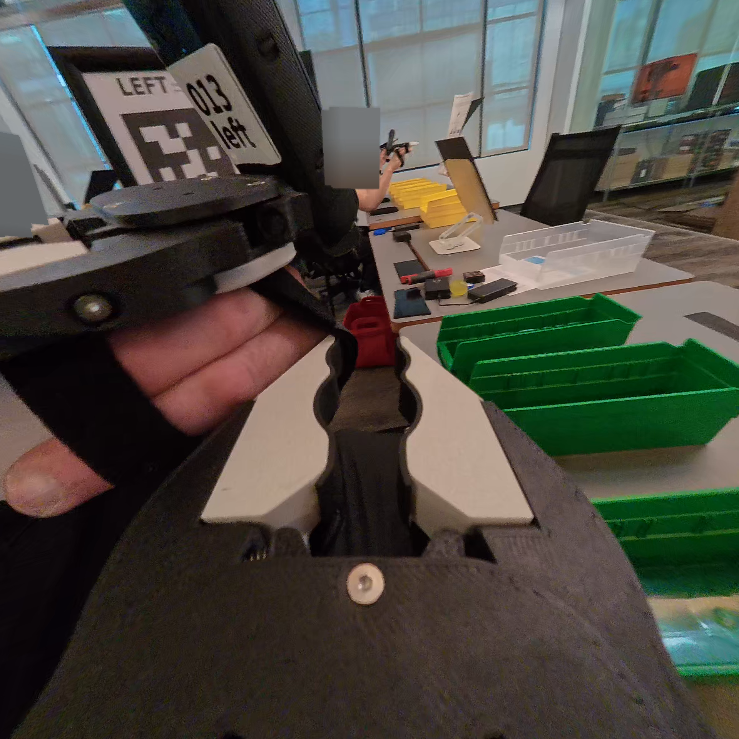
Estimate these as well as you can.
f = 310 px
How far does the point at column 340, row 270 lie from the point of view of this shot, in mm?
2242 mm
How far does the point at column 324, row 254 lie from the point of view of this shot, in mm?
134 mm
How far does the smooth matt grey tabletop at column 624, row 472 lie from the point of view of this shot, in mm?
379 mm
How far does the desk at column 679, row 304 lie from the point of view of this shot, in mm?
677 mm
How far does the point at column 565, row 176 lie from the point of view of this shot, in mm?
1497 mm
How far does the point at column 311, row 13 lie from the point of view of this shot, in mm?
3640 mm
